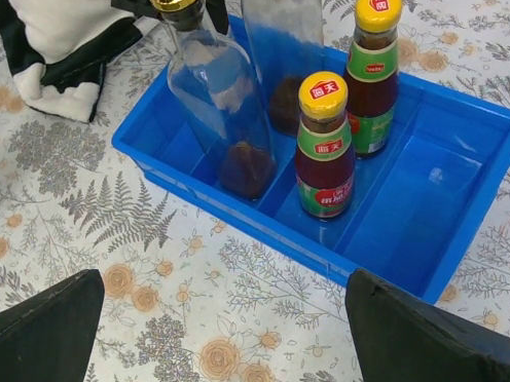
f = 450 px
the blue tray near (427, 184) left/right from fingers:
21.0 cm right.
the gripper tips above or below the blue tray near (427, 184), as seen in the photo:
Below.
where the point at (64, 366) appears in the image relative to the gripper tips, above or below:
Below.
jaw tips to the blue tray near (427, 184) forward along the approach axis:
24.3 cm.
